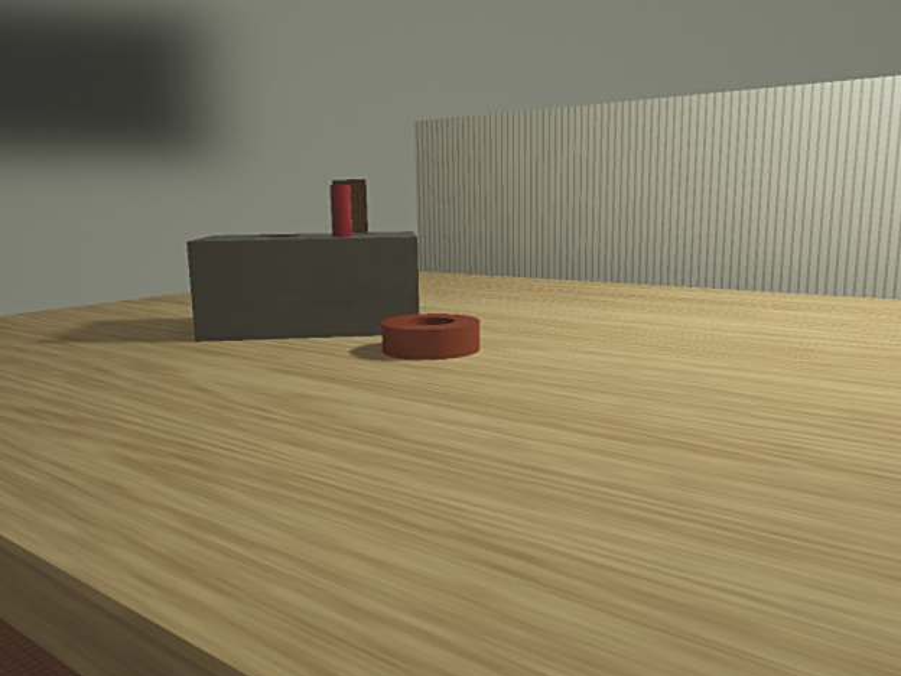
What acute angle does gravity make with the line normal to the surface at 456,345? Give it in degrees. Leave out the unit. 90
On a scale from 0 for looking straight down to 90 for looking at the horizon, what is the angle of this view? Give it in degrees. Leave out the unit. 79
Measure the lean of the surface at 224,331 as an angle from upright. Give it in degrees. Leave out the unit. 0
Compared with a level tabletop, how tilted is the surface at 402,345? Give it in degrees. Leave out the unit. 90
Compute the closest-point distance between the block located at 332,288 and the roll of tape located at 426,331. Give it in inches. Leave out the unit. 1
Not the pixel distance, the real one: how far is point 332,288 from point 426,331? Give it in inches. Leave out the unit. 4
